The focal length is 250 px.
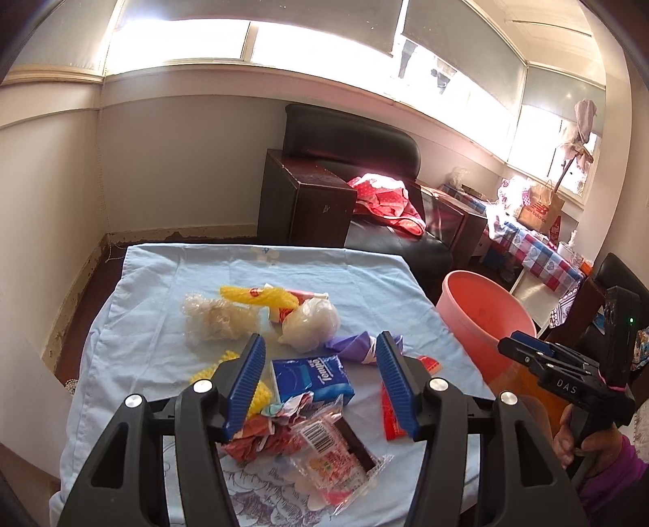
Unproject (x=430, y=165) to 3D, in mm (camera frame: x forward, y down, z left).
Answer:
(1627, -831, -812)

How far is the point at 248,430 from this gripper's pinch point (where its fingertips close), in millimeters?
115

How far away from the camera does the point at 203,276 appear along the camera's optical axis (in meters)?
0.355

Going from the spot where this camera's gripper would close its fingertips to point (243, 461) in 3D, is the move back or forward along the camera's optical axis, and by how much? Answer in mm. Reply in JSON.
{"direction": "forward", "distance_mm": 32}

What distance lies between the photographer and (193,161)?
3.459 feet

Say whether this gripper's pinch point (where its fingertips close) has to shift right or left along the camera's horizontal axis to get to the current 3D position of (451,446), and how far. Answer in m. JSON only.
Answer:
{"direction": "right", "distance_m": 0.034}

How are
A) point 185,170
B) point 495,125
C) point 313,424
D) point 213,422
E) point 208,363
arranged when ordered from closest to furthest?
point 213,422 → point 313,424 → point 208,363 → point 185,170 → point 495,125

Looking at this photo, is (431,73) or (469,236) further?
(431,73)

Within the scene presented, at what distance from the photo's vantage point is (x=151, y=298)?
29.0 centimetres

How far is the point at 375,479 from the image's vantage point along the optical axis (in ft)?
0.550

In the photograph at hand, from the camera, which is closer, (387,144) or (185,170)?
(185,170)

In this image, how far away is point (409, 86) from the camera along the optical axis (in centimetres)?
122.5

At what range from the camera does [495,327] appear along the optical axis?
1.516 feet

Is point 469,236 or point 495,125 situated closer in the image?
point 469,236

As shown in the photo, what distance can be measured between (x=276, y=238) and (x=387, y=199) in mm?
532

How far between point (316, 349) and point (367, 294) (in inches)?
6.02

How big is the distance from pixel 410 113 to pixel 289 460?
1693 millimetres

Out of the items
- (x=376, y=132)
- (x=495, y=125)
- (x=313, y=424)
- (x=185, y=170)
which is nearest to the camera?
(x=313, y=424)

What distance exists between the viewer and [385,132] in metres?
1.189

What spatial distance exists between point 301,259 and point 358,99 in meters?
1.177

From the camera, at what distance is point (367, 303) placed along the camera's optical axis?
387 millimetres

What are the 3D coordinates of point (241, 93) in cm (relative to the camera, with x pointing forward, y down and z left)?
(92.1, -87.2, 38.5)

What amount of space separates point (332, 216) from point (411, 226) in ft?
1.611

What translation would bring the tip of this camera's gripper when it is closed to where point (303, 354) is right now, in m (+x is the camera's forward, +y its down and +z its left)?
(0.152, 0.058, 0.022)

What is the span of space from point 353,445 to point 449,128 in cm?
192.1

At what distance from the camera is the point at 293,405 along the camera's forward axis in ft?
0.621

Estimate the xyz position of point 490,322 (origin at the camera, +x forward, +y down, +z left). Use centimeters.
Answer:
(47.5, 10.7, -38.6)
